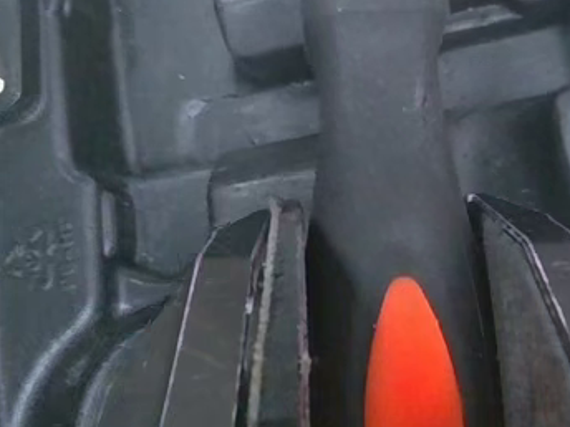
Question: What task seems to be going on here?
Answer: Gripping a tool by its handle

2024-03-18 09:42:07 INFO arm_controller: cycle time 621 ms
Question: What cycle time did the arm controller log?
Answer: The arm controller logged a cycle time of 621 ms.

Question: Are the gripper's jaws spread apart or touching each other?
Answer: Spread apart

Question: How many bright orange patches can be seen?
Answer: There is one bright orange patch.

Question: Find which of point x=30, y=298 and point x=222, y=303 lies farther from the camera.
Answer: point x=30, y=298

